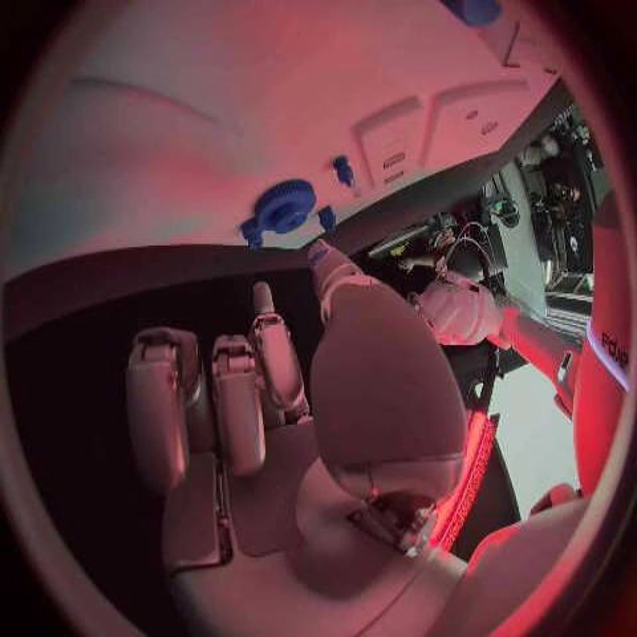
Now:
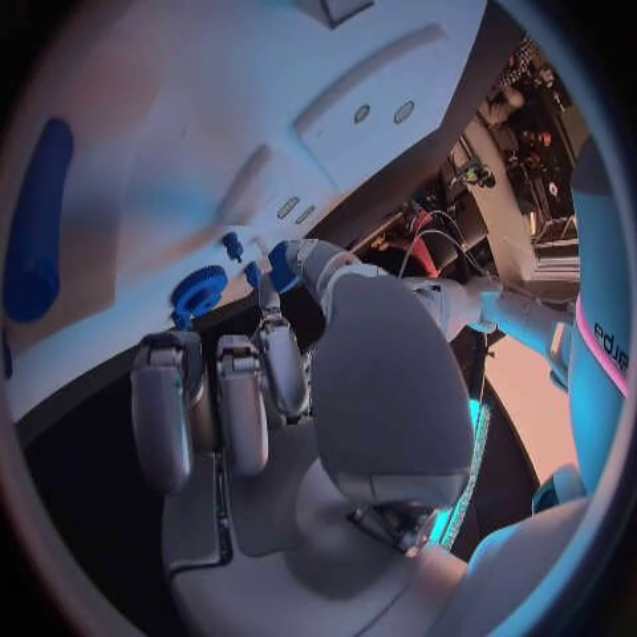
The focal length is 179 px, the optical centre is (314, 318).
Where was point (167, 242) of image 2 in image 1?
[314, 119]
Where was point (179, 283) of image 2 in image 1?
[277, 182]
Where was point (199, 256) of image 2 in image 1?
[312, 163]
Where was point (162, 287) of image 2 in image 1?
[266, 173]
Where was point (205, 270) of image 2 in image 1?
[305, 182]
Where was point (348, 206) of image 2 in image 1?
[412, 191]
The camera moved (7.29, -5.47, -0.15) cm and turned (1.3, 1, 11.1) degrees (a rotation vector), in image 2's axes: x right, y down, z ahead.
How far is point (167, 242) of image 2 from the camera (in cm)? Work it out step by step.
In image 1: (314, 119)
Lens distortion: too large to triangulate
Depth ≈ 8.7 cm
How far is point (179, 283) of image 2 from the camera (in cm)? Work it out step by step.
In image 1: (277, 182)
Lens distortion: too large to triangulate
Depth ≈ 13.4 cm
